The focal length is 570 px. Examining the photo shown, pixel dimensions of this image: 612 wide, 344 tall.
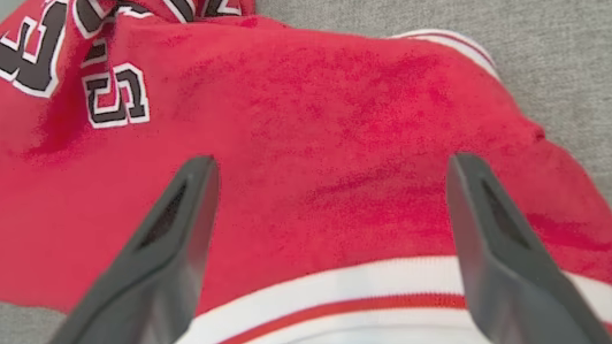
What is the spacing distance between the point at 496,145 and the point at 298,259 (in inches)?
2.43

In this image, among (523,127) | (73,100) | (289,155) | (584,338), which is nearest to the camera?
(584,338)

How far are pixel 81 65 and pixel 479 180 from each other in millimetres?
172

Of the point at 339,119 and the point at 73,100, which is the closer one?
the point at 339,119

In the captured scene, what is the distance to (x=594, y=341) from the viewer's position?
7.0 cm

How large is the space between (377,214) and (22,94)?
0.527 feet

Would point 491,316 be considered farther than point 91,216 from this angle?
No

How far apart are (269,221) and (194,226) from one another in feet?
0.270

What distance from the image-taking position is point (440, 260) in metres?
0.142

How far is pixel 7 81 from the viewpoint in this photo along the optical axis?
9.27 inches

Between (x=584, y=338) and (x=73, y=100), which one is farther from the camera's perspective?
(x=73, y=100)

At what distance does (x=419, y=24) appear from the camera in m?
0.180

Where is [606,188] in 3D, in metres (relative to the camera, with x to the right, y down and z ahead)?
(0.072, 0.004, 0.137)

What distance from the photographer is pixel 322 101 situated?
158 millimetres

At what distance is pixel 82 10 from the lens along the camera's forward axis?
0.202 m

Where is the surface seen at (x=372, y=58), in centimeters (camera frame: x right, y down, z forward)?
(1.8, -3.1, 15.1)

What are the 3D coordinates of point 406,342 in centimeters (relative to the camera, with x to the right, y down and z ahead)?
(2.4, 4.0, 14.2)

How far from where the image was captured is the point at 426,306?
0.140 meters

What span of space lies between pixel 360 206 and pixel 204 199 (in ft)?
0.235

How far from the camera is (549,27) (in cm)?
15.5

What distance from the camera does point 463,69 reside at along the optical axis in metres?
0.144

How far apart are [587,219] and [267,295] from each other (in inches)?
3.34

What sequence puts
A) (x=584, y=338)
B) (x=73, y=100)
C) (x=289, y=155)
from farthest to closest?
(x=73, y=100) > (x=289, y=155) > (x=584, y=338)
